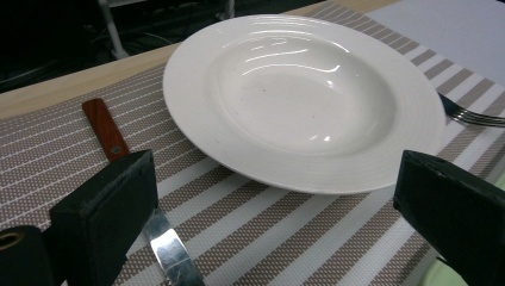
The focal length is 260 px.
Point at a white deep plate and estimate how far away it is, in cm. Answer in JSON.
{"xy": [304, 100], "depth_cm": 22.5}
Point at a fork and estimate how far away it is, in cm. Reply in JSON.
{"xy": [471, 116], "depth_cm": 24.1}
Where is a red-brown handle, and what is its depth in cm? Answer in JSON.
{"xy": [103, 126], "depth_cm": 18.8}
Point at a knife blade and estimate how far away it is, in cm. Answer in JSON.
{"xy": [173, 253], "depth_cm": 14.2}
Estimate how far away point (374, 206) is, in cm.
17.2
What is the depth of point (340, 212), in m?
0.168
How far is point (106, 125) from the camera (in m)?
0.189
